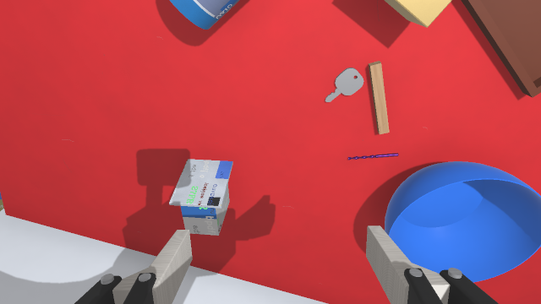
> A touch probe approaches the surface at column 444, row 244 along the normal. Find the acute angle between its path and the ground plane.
30°
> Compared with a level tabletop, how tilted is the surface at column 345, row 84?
0°
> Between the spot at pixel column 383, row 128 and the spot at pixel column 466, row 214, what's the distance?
18.2 cm
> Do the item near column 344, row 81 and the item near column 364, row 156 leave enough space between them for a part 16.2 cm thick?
No
